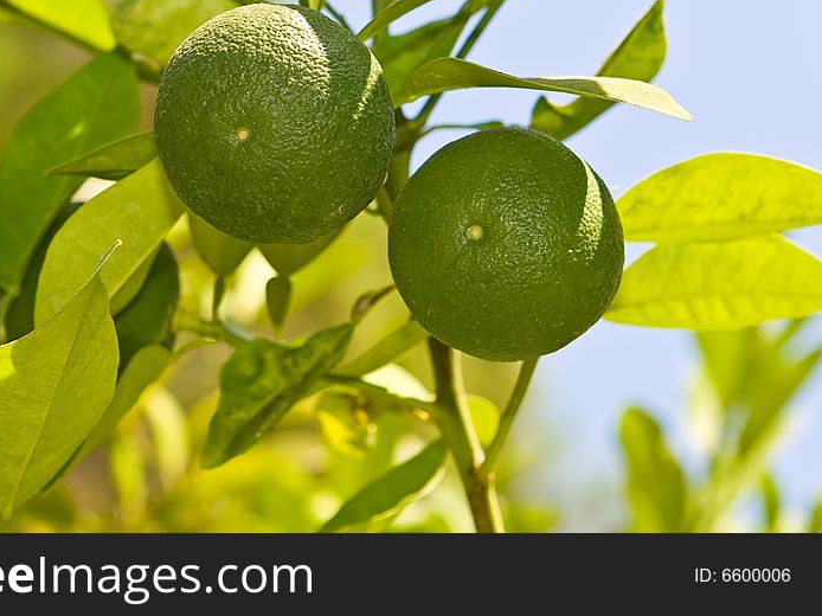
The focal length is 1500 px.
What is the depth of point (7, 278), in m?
0.44
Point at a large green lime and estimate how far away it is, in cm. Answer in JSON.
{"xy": [274, 124], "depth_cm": 35.0}
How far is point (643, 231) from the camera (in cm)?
42.8
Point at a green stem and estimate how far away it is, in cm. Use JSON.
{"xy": [463, 437], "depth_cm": 43.4}
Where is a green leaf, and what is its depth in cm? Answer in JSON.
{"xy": [567, 85], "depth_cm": 33.7}
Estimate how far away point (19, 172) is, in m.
0.45
